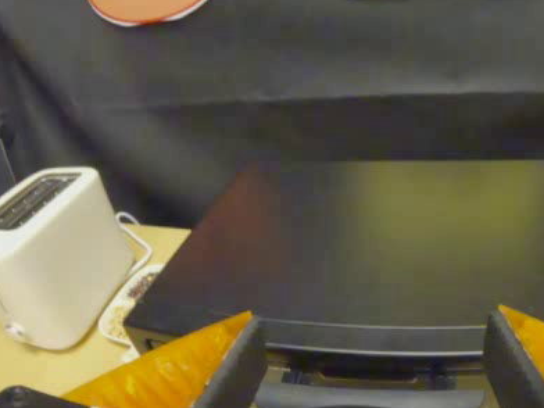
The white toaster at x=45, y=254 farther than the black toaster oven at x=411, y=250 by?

Approximately 16.8 cm

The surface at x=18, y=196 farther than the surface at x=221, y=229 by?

Approximately 15.6 cm

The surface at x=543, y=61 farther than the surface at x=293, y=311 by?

Approximately 30.2 cm

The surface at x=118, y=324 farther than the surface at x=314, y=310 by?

Approximately 23.8 cm

